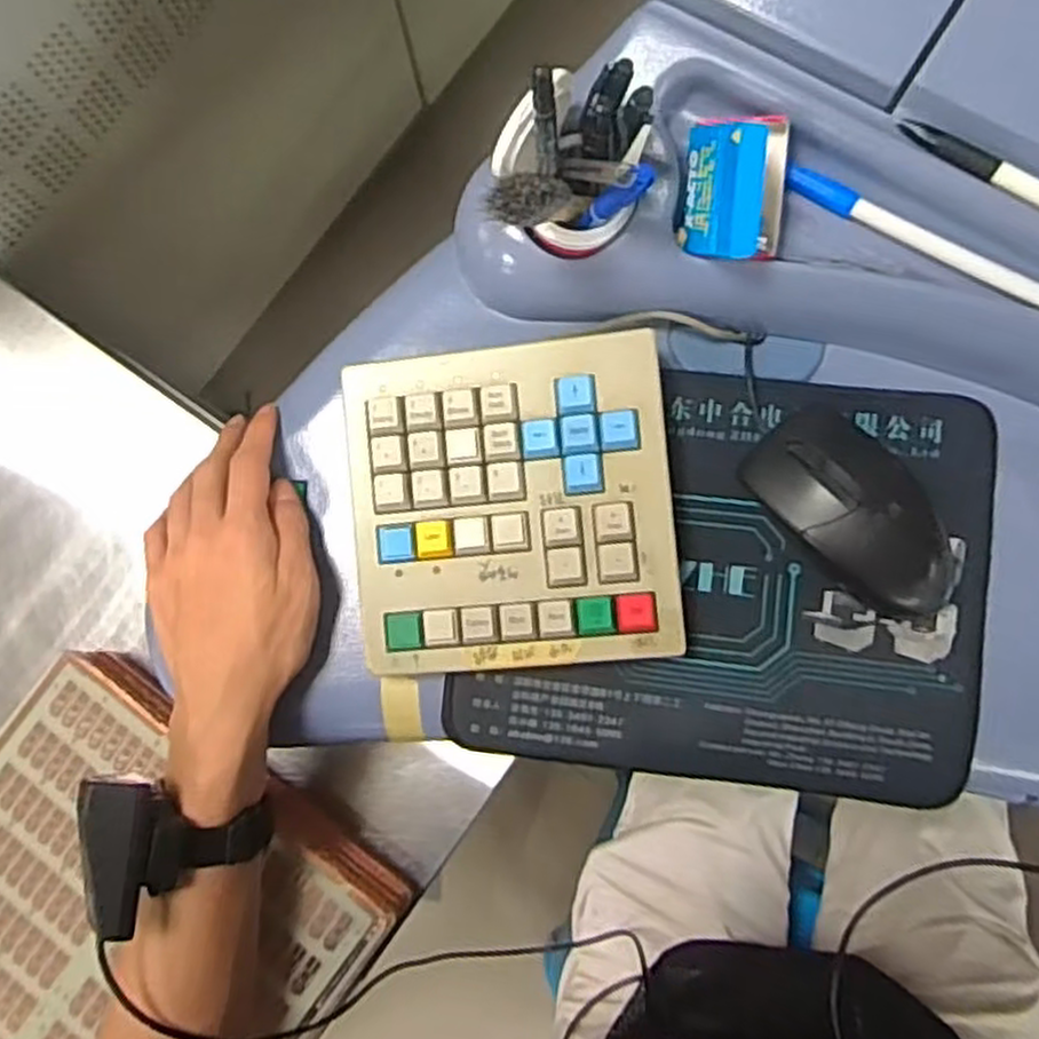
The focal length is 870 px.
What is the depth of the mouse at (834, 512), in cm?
41.2
